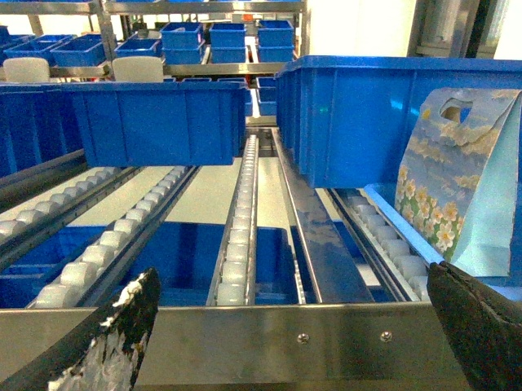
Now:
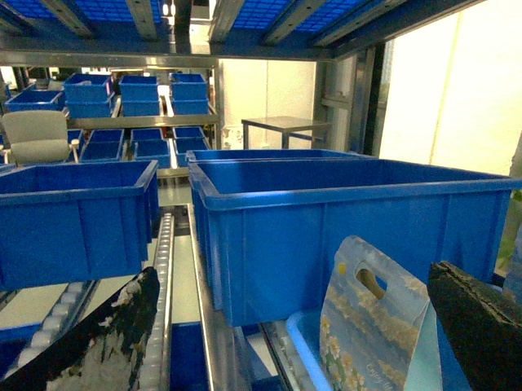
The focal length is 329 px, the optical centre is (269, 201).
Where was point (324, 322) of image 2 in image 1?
[402, 171]
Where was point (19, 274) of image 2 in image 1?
[137, 154]
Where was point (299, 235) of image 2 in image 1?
[385, 103]
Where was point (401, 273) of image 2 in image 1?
[489, 91]
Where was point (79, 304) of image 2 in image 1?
[182, 180]
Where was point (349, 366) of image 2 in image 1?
[423, 197]
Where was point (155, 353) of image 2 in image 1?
[246, 205]
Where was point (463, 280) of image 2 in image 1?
on the gripper
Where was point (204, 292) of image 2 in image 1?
[289, 172]
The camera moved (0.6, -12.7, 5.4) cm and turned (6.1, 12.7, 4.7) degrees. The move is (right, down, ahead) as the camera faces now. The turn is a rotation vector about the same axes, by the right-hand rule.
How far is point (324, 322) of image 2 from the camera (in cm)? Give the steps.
Same point in image 1: (402, 171)
Lens distortion: small
Corrected for the turn = (402, 171) rotated by (-6.1, -12.7, -4.7) degrees = (321, 200)
Shift in y = 200 - 322 = -122 px
Pixels from centre = 200 - 201 = -1 px
Depth = (focal length × move down - pixels from centre × move ahead) / shift = (329 × (-12.7) - (-1) × 5.4) / (-122) = (-4178.3 - (-5.4)) / (-122) = -4172.9 / (-122) = 34.2 cm
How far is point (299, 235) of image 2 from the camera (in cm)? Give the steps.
Same point in image 1: (385, 103)
Lens distortion: small
Corrected for the turn = (385, 103) rotated by (-6.1, -12.7, -4.7) degrees = (300, 138)
Shift in y = 138 - 235 = -97 px
Pixels from centre = 138 - 201 = -63 px
Depth = (focal length × move down - pixels from centre × move ahead) / shift = (329 × (-12.7) - (-63) × 5.4) / (-97) = (-4178.3 - (-340.2)) / (-97) = -3838.1 / (-97) = 39.6 cm
